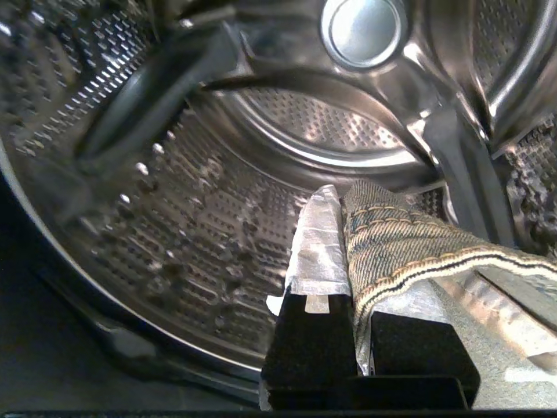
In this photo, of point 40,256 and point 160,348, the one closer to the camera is point 40,256.
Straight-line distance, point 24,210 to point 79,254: 4.9 cm.
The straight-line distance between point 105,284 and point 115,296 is 1.2 cm.
